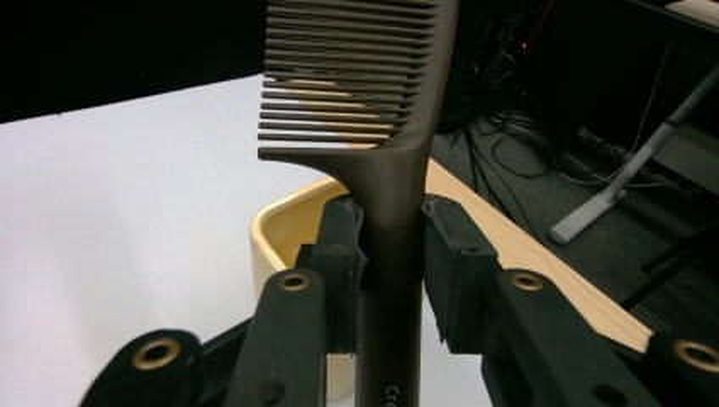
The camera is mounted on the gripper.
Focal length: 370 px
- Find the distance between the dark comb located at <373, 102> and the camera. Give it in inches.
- 3.9 inches
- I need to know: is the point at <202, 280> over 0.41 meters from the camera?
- No
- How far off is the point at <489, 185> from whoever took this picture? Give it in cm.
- 148.0 centimeters
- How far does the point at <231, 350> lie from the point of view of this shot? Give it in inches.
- 2.6 inches
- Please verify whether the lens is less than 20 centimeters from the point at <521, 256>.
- No
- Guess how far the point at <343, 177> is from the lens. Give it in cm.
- 9.7 centimeters
